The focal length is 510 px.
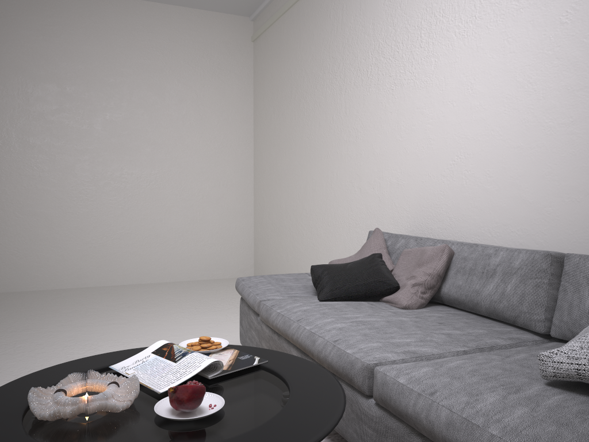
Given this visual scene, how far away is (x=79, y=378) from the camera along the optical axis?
4.47 ft

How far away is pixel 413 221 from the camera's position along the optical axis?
3338mm

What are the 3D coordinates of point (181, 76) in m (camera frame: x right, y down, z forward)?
(-1.56, -1.69, 5.96)

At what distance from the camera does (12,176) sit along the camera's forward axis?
5285 mm

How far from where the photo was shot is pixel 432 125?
314 centimetres

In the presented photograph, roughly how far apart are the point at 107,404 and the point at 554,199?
2.03 meters

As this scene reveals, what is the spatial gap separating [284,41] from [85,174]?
8.51ft

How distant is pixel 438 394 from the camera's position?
136cm

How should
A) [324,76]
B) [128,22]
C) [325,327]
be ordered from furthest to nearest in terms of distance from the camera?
[128,22], [324,76], [325,327]

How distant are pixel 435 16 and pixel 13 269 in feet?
15.7

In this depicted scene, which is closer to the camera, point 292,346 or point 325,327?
point 325,327

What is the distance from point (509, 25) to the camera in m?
2.57

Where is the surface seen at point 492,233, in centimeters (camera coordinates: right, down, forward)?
(94, 6, 270)

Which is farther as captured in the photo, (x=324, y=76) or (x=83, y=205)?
(x=83, y=205)

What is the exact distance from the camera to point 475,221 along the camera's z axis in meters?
2.81

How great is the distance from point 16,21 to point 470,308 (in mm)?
5385

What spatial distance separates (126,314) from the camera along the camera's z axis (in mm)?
4281

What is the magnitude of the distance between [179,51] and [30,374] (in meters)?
5.14

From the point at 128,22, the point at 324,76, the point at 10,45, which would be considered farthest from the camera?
the point at 128,22

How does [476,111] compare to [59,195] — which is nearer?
[476,111]

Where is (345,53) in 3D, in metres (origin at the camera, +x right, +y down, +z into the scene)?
(0.25, -1.36, 4.14)

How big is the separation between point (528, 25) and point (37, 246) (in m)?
5.09

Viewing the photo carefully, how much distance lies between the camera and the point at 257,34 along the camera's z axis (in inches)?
239
